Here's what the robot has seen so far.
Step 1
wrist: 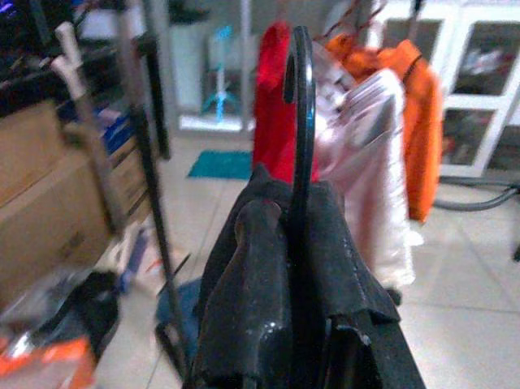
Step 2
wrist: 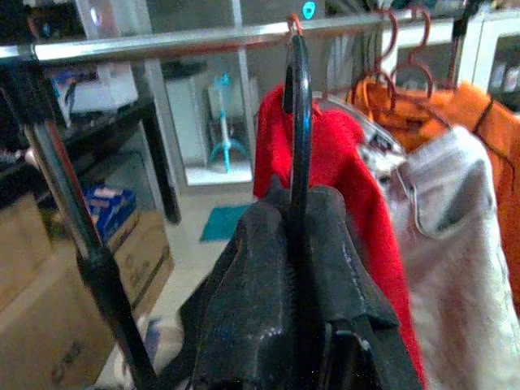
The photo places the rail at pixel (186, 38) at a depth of 29.3 cm.
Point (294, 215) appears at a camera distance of 7.9 cm.
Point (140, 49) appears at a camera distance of 28.1 cm.
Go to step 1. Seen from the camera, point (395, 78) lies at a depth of 54.9 cm.
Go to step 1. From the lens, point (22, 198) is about 82.6 cm away.
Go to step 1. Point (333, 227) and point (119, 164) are 119.7 cm apart.
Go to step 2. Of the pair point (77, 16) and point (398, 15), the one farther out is point (77, 16).
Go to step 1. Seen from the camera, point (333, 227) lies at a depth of 7.4 cm.
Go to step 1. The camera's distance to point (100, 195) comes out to 107.0 cm.
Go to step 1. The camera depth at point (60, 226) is 92.2 cm.
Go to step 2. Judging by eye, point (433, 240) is 37.3 cm from the camera.
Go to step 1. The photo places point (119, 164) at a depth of 114.7 cm.
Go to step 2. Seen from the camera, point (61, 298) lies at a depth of 80.8 cm.
